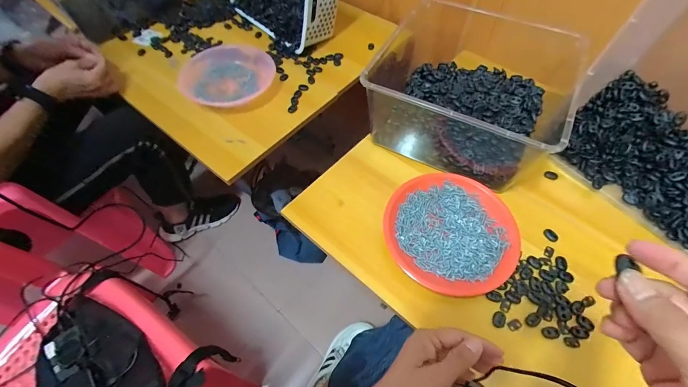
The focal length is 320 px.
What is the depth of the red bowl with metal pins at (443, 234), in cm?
49.5
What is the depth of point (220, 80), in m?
0.645
